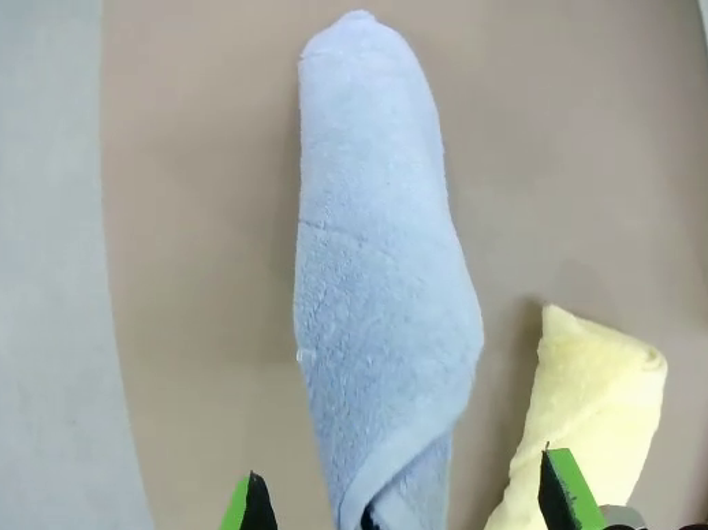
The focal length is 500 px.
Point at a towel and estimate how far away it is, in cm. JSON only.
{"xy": [387, 310], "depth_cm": 15.1}
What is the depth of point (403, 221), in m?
0.17
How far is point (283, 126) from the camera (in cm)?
27.1
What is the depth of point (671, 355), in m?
0.30
